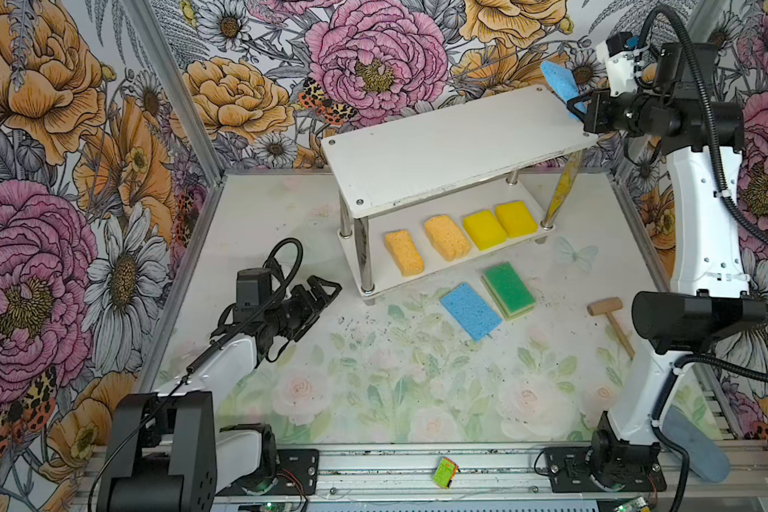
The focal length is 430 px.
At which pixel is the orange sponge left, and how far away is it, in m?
(400, 243), 0.965 m
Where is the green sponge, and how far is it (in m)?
(512, 295), 0.941 m
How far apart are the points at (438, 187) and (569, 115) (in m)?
0.271
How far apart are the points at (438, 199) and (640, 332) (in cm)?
60.8
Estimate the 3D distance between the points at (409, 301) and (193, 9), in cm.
80.1
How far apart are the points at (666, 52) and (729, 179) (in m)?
0.191
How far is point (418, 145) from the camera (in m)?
0.810
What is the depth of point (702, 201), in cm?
49.8
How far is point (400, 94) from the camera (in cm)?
109.3
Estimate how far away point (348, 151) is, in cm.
79.7
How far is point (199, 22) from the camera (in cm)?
94.9
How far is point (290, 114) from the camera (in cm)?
114.0
